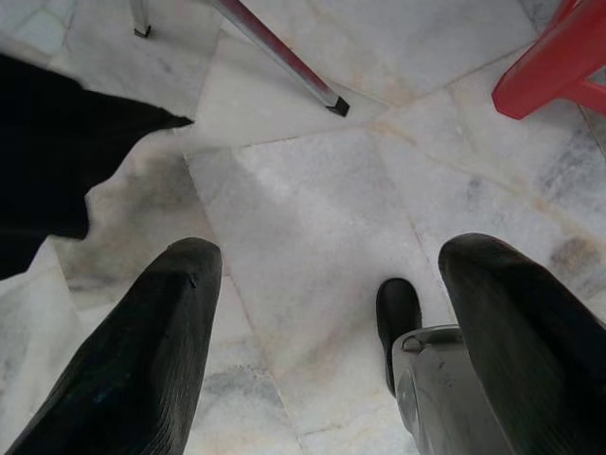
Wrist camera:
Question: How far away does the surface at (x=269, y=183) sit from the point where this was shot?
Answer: 66.7 centimetres

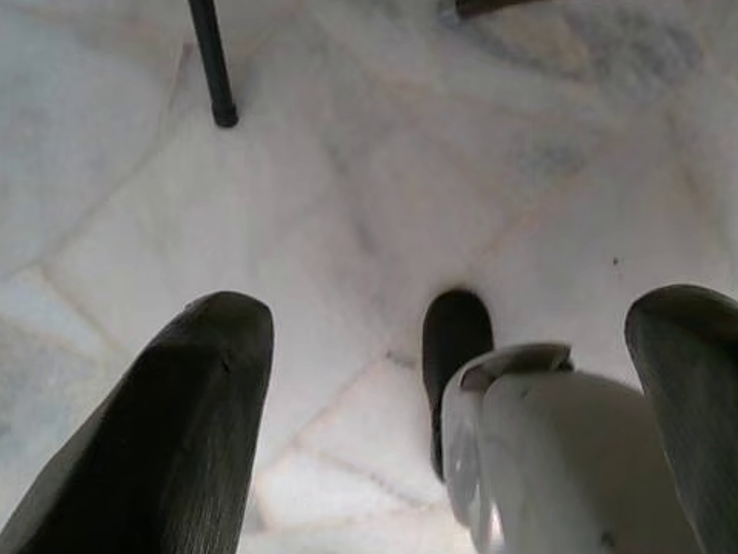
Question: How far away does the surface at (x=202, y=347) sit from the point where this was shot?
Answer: 7.8 centimetres

